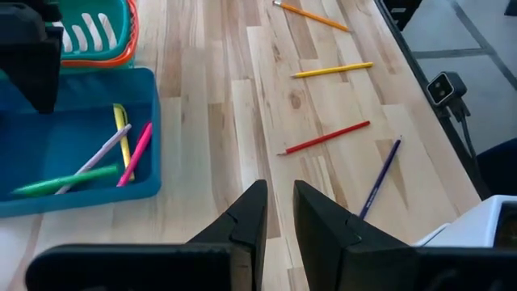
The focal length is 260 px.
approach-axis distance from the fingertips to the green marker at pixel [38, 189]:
0.213 m
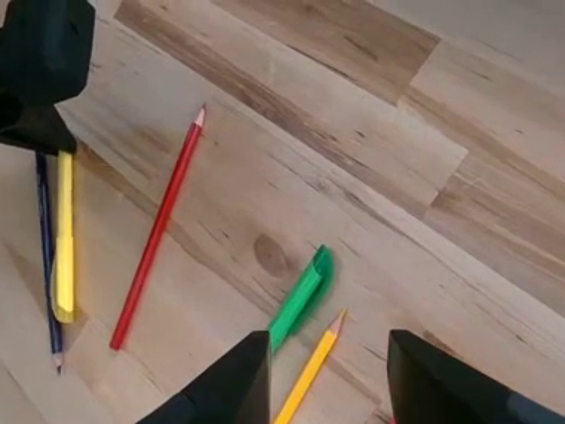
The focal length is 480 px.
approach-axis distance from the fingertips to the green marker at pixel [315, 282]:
0.152 m
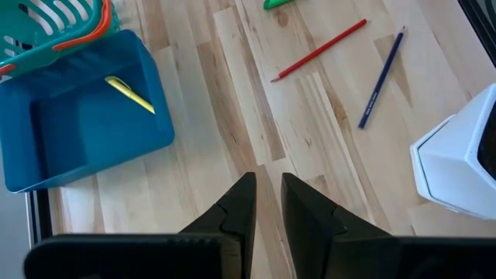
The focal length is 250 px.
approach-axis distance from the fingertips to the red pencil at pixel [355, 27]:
0.339 m
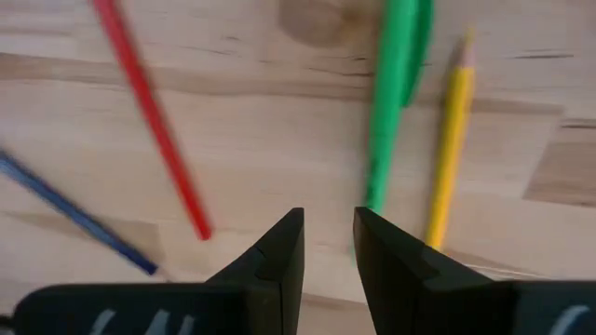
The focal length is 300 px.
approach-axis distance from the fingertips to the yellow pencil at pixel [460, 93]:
0.024 m
